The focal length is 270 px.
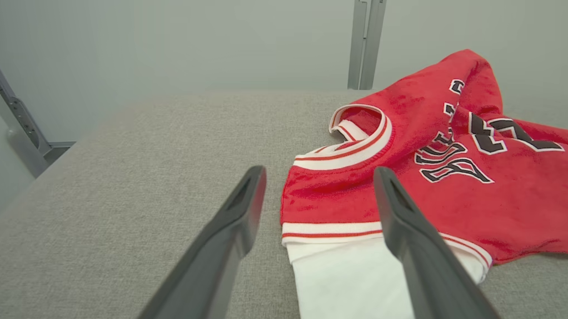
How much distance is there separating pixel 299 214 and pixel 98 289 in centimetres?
15.9

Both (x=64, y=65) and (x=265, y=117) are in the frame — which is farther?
(x=64, y=65)

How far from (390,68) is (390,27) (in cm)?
11.0

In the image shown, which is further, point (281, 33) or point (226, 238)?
point (281, 33)

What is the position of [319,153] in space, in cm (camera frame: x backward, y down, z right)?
(-26.6, -0.6, 3.6)

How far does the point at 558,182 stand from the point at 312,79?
2.090 ft

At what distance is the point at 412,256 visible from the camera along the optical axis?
69 mm

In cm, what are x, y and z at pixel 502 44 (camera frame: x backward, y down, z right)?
(-67.9, -32.1, 60.2)

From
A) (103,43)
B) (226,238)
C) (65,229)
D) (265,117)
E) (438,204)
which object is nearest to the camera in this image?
(226,238)

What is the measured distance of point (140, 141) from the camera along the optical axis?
0.360 meters

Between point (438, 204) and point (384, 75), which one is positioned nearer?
point (438, 204)

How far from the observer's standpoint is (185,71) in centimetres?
78.9

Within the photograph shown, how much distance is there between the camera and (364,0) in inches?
25.72

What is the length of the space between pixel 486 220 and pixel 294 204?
6.45 inches

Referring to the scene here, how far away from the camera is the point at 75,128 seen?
0.918 metres

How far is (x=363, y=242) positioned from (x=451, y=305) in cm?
15.2

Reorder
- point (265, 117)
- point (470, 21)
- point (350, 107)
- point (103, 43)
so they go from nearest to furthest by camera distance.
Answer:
1. point (350, 107)
2. point (265, 117)
3. point (470, 21)
4. point (103, 43)

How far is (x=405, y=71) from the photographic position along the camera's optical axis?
0.746 metres

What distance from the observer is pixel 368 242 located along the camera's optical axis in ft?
0.653

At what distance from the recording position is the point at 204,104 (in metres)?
0.441

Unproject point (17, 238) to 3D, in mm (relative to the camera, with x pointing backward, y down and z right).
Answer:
(-254, 71, -239)

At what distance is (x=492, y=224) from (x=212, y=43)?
0.740m

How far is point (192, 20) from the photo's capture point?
27.88 inches
